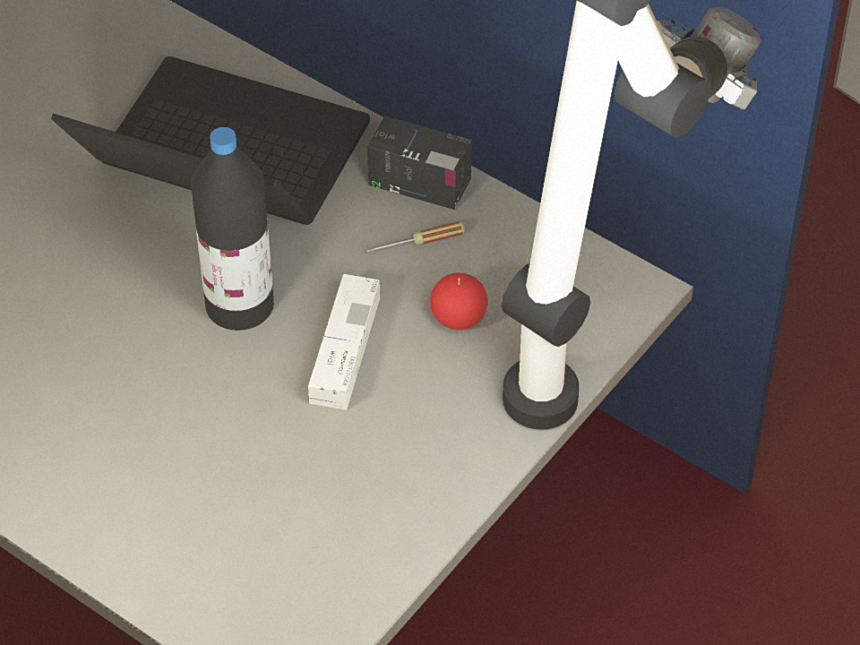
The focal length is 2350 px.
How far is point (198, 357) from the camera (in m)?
2.957
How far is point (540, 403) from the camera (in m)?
2.867
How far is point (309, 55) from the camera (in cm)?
370.7
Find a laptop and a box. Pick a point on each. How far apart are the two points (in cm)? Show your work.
Laptop: at (261, 124), depth ≈ 319.6 cm
Box: at (419, 162), depth ≈ 306.7 cm
Gap across the image ≈ 22.5 cm
Depth gap = 319.6 - 306.7 = 12.9 cm
Total distance = √(gap across the image² + depth gap²) = √(22.5² + 12.9²) = 25.9 cm
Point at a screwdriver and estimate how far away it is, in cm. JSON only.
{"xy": [428, 236], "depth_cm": 306.3}
